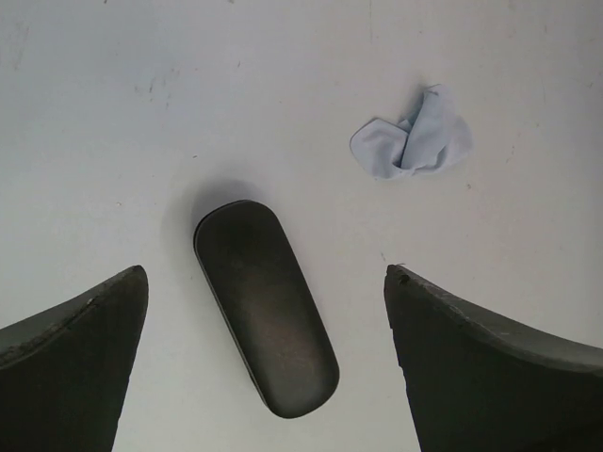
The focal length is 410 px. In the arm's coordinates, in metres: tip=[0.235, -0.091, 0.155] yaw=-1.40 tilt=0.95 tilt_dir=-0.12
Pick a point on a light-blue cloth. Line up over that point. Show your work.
Light-blue cloth: at (418, 146)
Going straight down, the gripper lands at: (197, 258)
Gap right in the picture ≈ 0.187 m
Gap up in the picture ≈ 0.088 m
Picture right, in the arm's axes = (cos(yaw), sin(yaw)) = (cos(-1.40), sin(-1.40)) = (0.170, -0.985)
Picture up, in the arm's axes = (-sin(yaw), cos(yaw)) = (0.985, 0.170)
Move = gap right * picture right + gap up * picture up = 0.187 * (0.170, -0.985) + 0.088 * (0.985, 0.170) = (0.118, -0.169) m
Target = tip + move = (0.235, -0.091) + (0.118, -0.169) = (0.353, -0.260) m
Distance to move = sqrt(0.118^2 + (-0.169)^2) = 0.206 m
Lined up before moving (within 0.02 m)? 0.206 >= 0.02, so no
